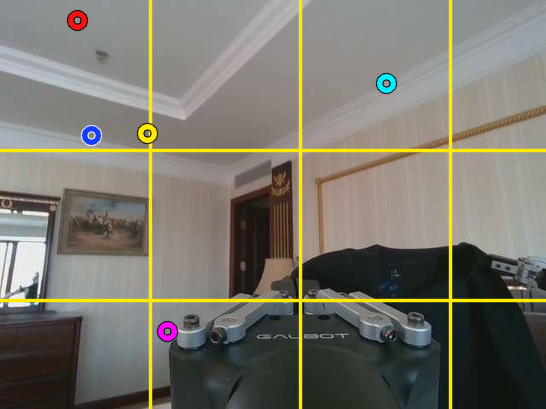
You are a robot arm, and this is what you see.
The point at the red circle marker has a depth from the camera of 1.88 meters.
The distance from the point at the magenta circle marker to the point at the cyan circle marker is 3.05 meters.
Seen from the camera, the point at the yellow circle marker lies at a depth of 3.12 meters.
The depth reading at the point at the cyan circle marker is 2.35 meters.
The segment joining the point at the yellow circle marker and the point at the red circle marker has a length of 1.30 meters.
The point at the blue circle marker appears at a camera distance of 3.14 meters.
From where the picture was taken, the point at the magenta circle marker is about 3.42 meters away.
